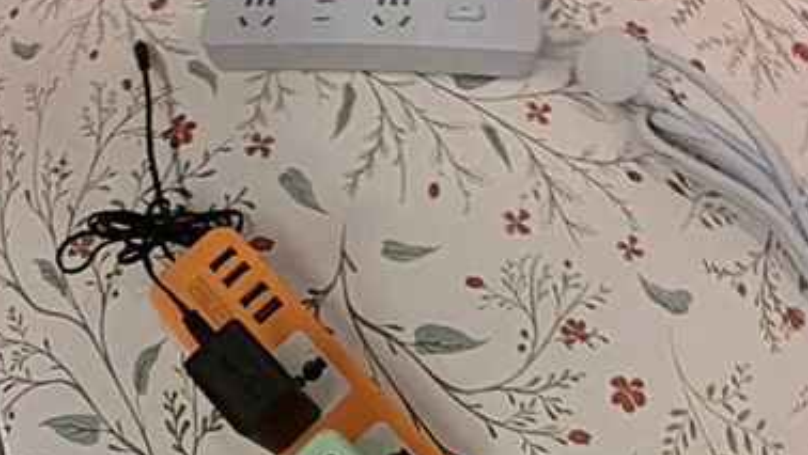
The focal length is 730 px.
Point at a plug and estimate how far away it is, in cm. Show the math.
Position in the image: (257, 389)
Opposite edges: (205, 397), (259, 341)
Size in pixels = sqrt((259 - 205)**2 + (397 - 341)**2) = 78 px
True size ~ 2.6 cm
Distance from the camera = focal length * true size / size in pixels = 730 * 2.6 / 78 = 24.3 cm
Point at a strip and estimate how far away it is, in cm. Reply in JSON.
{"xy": [231, 280], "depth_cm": 30.3}
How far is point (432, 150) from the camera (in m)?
0.348
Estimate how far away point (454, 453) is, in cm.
30.2
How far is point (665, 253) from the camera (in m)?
0.323
